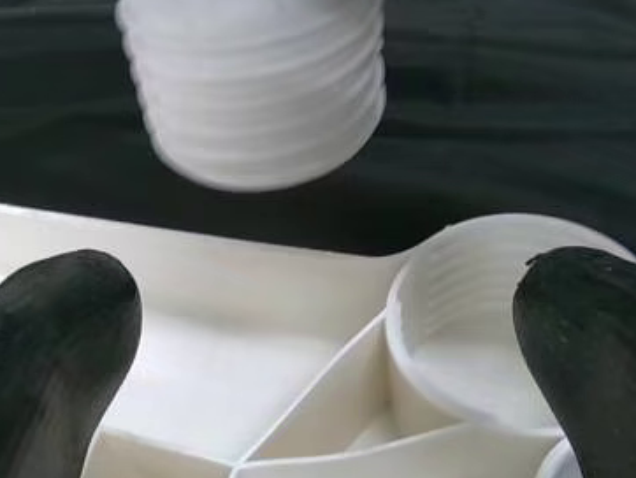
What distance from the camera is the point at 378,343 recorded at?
0.564 feet

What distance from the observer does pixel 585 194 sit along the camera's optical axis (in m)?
0.225

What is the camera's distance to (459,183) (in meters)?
0.228

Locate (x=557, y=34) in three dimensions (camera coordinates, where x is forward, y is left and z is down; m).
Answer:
(0.289, -0.095, -0.081)

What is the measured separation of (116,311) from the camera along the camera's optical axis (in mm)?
91

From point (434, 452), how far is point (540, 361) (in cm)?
6.0

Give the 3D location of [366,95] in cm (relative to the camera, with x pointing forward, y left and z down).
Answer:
(13.9, -0.9, -2.8)

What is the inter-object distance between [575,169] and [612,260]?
0.150 meters

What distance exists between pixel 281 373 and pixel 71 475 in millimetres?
114

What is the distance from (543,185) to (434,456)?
10.9 cm

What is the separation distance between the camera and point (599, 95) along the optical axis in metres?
0.259

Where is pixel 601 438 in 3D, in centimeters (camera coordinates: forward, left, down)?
(8.2, -3.2, 2.2)

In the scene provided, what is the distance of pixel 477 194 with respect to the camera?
225 millimetres

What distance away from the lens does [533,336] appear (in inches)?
3.92

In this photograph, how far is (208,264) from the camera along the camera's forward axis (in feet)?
0.645

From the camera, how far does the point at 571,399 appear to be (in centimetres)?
9.0

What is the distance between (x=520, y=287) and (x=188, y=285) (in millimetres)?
117

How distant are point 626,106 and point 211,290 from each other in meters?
0.159
